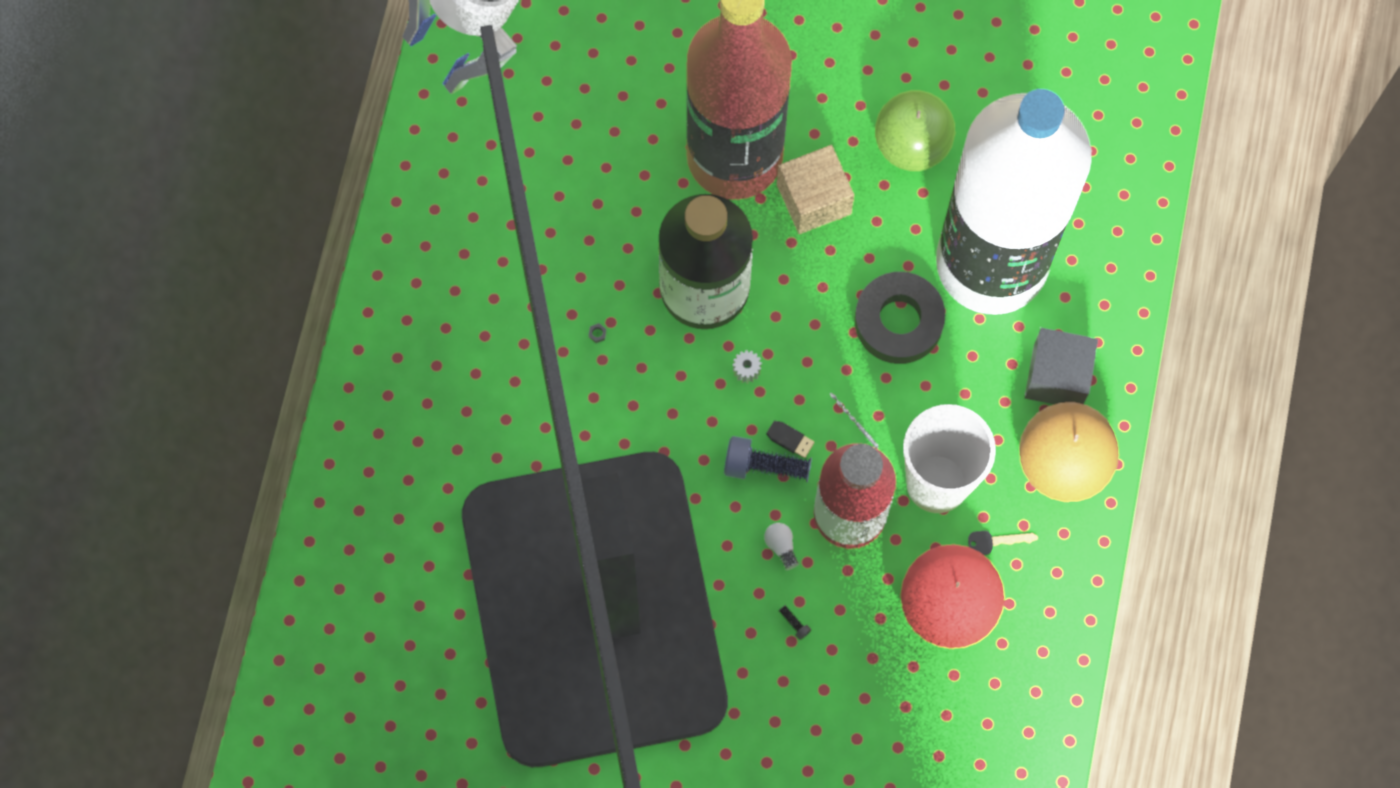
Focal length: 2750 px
the block at pixel (815, 189) ↔ the cup at pixel (946, 456) distance:
0.23 meters
depth at the spot at pixel (1277, 367):
2.86 meters
dist the bolt at pixel (761, 461) to the spot at pixel (488, 42):
0.49 meters
more distant: the spot at pixel (1147, 465) or the bolt at pixel (761, 461):
The spot at pixel (1147, 465)
distance between the spot at pixel (716, 159) and the spot at pixel (58, 85):
0.49 meters
